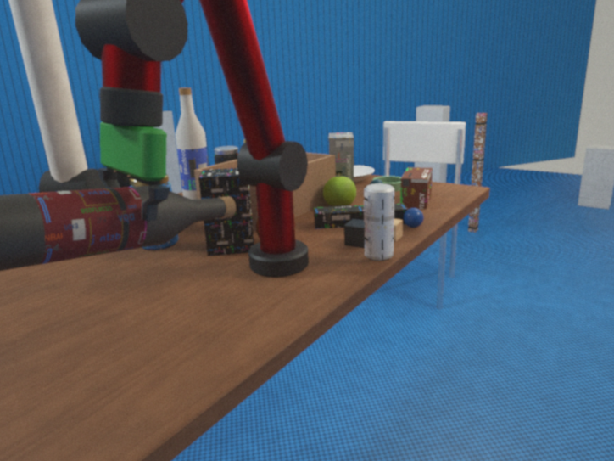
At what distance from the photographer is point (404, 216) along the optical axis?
1.01m

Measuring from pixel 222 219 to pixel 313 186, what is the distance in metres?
0.34

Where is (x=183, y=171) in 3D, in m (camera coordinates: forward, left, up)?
(1.241, 0.325, 0.155)

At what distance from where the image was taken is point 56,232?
483 mm

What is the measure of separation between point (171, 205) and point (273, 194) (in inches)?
9.10

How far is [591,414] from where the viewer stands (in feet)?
5.17

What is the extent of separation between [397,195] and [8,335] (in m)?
0.93

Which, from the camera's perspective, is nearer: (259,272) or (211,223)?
(259,272)

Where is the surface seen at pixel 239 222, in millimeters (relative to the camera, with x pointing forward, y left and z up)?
(899, 129, 16)

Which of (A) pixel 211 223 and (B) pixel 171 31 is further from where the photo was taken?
(A) pixel 211 223

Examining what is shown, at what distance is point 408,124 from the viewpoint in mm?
2448

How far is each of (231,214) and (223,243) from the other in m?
0.24

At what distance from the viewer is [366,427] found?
157.4 cm

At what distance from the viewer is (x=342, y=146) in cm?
123.2

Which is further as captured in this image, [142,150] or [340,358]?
[340,358]

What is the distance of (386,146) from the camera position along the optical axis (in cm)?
252.3

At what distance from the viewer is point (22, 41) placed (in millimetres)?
901
